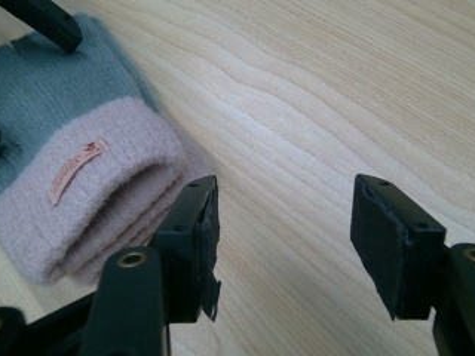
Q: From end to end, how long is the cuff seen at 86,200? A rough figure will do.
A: 3 inches
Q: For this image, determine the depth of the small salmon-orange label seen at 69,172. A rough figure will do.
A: 5 inches
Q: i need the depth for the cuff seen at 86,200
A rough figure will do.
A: 5 inches
